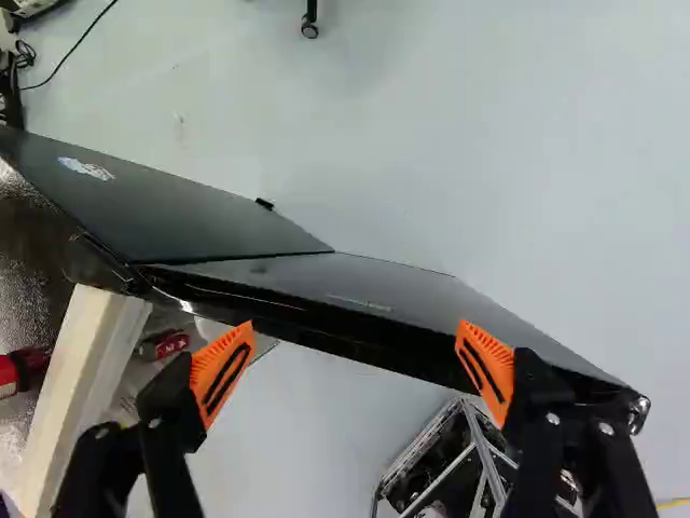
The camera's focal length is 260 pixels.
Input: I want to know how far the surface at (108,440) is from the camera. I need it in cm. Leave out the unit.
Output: 9.6
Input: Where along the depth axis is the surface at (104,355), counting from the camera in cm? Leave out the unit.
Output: 30.0
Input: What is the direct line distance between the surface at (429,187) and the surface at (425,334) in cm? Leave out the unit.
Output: 84.5
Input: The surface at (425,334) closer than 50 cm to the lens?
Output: Yep
